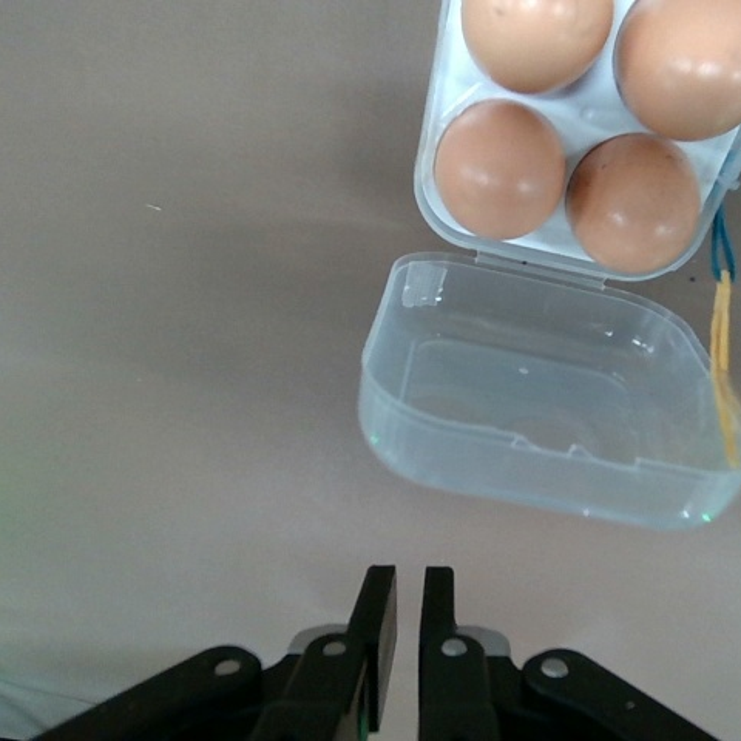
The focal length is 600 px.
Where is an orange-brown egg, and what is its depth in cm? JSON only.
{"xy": [499, 167], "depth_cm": 18.4}
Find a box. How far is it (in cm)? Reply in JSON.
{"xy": [553, 409], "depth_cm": 16.8}
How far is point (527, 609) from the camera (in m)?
0.40
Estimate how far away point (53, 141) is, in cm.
23.4
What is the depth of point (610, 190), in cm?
18.7
